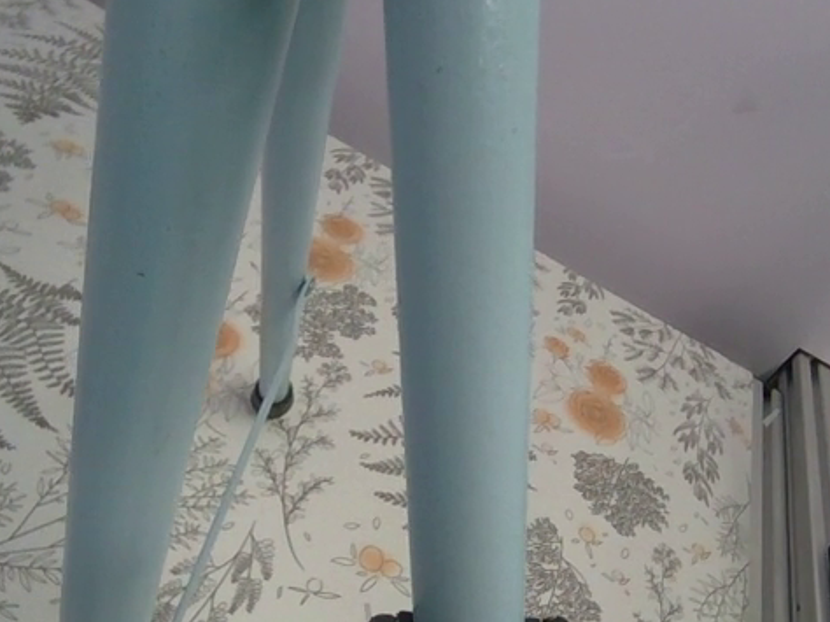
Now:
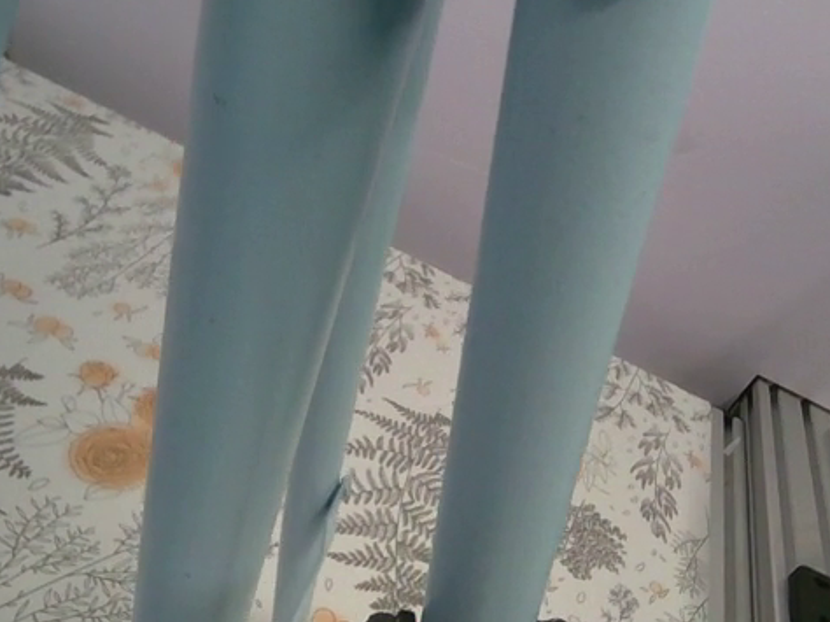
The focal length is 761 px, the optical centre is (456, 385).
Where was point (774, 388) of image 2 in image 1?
[815, 362]
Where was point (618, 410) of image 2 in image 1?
[662, 373]
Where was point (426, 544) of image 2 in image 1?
hidden
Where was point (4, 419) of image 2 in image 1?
[54, 338]
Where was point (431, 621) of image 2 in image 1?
on the gripper
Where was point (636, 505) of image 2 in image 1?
[679, 467]
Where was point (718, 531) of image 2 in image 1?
[759, 499]
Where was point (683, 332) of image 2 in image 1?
[727, 299]
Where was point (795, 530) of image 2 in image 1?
out of view
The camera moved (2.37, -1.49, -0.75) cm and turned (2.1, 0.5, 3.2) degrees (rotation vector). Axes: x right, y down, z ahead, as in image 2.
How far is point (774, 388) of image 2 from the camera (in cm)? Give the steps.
In image 1: (815, 362)
Lens distortion: small
With the camera's turn undone = (815, 362) rotated by (-2.1, -0.5, -3.2) degrees = (806, 370)
Disparity in x = 806 - 774 = 32 px
Pixels from centre = 806 - 456 = 350 px
Depth = (focal length · move right - pixels from centre · move ahead) / disparity = (761 · 2.37 - 350 · (-0.75)) / 32 = (1803.57 - (-262.5)) / 32 = 2066.07 / 32 = 64.6 cm
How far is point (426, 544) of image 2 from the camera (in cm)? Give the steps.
In image 1: hidden, so can't triangulate
Depth by eye ≈ 39.3 cm
